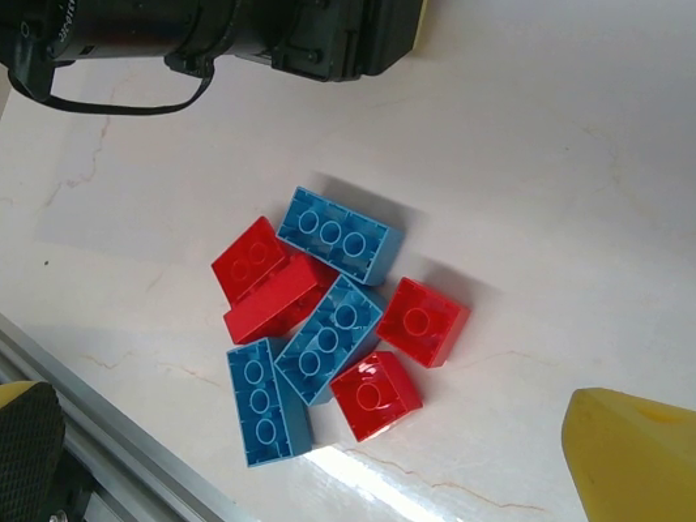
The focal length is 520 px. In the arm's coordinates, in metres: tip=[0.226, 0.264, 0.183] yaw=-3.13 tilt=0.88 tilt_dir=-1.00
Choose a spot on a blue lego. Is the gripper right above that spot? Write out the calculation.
Blue lego: pixel (353, 243)
Going straight down, the gripper lands at: (509, 377)
Error right in the image: about -0.069 m
Error up in the image: about 0.068 m
Image right, in the arm's axes = (cos(yaw), sin(yaw)) = (cos(-3.13), sin(-3.13)) = (-1.000, -0.012)
Image up, in the arm's axes = (-sin(yaw), cos(yaw)) = (0.012, -1.000)
Move = error right * image right + error up * image up = -0.069 * (-1.000, -0.012) + 0.068 * (0.012, -1.000) = (0.070, -0.067) m
Target = tip + move = (0.226, 0.264) + (0.070, -0.067) = (0.296, 0.197) m
Distance to move = sqrt(0.070^2 + (-0.067)^2) = 0.097 m
Lined up (within 0.02 m)? 0.097 >= 0.02, so no
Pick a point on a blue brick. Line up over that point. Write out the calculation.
Blue brick: pixel (272, 410)
Going straight down, the gripper lands at: (509, 377)
Error right in the image: about -0.122 m
Error up in the image: about -0.020 m
Image right, in the arm's axes = (cos(yaw), sin(yaw)) = (cos(-3.13), sin(-3.13)) = (-1.000, -0.012)
Image up, in the arm's axes = (-sin(yaw), cos(yaw)) = (0.012, -1.000)
Move = error right * image right + error up * image up = -0.122 * (-1.000, -0.012) + (-0.020) * (0.012, -1.000) = (0.122, 0.021) m
Target = tip + move = (0.226, 0.264) + (0.122, 0.021) = (0.348, 0.285) m
Distance to move = sqrt(0.122^2 + 0.021^2) = 0.124 m
Lined up already (within 0.02 m)? 0.124 >= 0.02, so no
